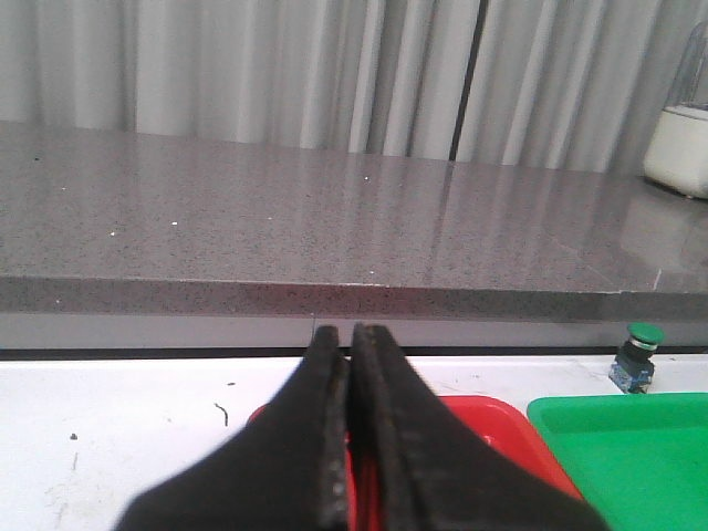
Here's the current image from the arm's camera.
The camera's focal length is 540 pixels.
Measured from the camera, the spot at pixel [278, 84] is 1171 millimeters away.
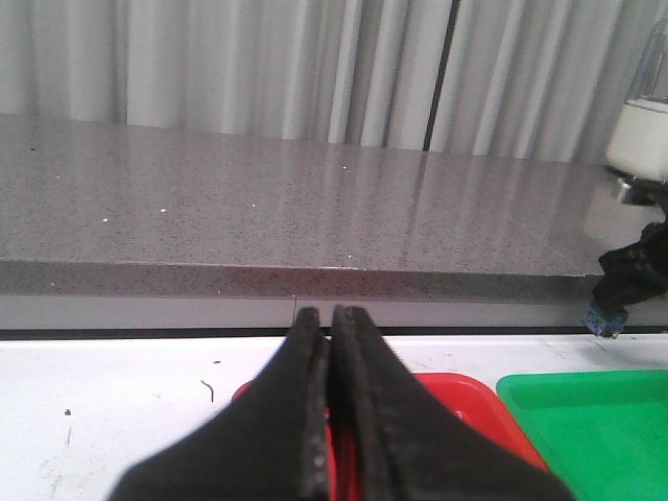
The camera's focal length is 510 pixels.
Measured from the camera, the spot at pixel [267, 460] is 61 millimeters away.
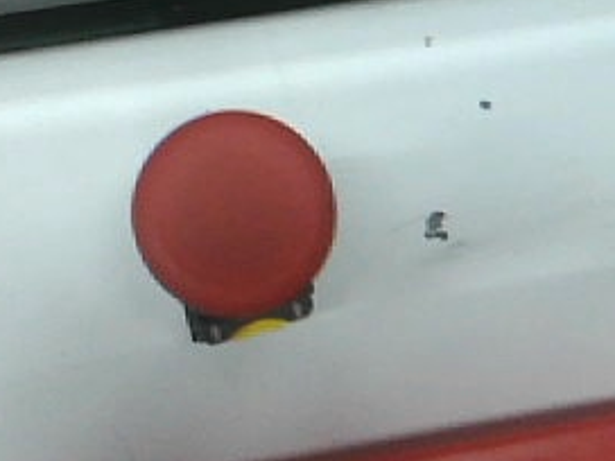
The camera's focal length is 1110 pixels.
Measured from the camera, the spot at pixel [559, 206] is 288 millimeters away.
